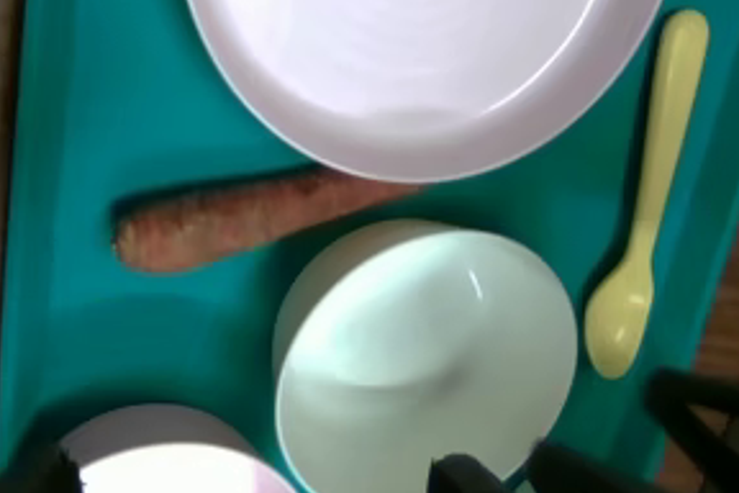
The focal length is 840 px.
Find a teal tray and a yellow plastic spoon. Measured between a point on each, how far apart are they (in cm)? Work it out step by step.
Teal tray: at (137, 127), depth ~ 29.7 cm
Yellow plastic spoon: at (617, 314), depth ~ 36.3 cm
Gap in the image plane ~ 21.4 cm
Depth gap = 36.3 - 29.7 = 6.6 cm
Total distance = sqrt(gap in the image plane**2 + depth gap**2) = sqrt(21.4**2 + 6.6**2) = 22.4 cm
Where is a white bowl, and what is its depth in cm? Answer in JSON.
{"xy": [427, 332], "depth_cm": 34.0}
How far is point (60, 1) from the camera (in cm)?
27.4
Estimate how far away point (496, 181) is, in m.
0.339
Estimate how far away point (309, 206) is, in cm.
30.2
